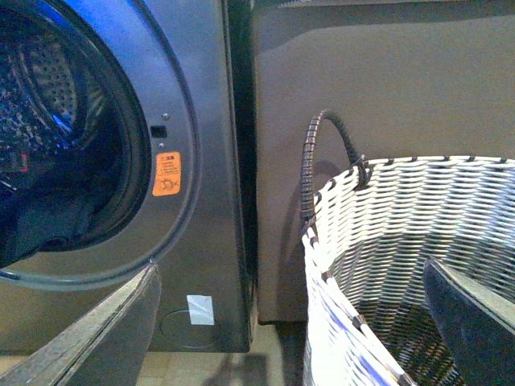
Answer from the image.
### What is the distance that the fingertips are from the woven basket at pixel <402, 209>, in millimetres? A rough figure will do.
381 mm.

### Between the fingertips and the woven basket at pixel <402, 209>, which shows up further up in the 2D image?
The woven basket at pixel <402, 209>.

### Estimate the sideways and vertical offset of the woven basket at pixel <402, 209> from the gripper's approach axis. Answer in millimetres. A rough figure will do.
187 mm right; 161 mm down.

